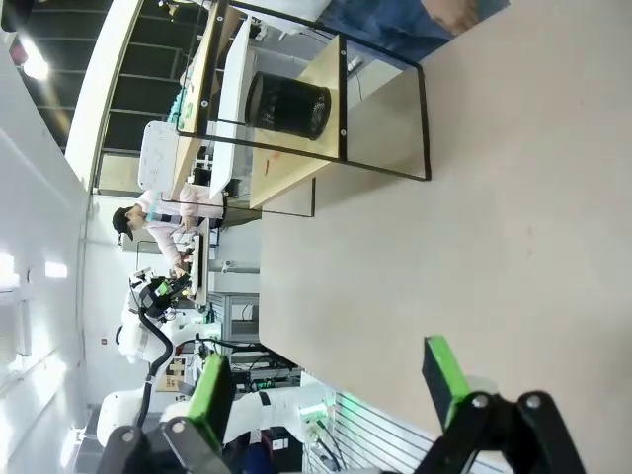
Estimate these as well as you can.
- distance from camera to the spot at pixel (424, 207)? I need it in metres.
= 0.521
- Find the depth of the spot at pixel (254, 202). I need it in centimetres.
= 75.9
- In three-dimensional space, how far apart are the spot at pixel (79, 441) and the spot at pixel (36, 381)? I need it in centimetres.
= 162.2
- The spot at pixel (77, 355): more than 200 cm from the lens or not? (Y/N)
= Y
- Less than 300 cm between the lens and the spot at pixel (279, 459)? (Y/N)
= Y
